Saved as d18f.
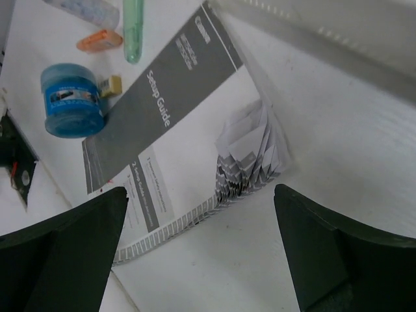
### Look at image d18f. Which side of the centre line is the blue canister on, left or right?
left

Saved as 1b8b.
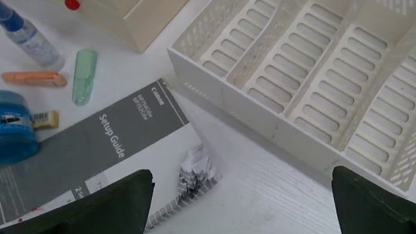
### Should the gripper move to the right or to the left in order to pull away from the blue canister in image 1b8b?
right

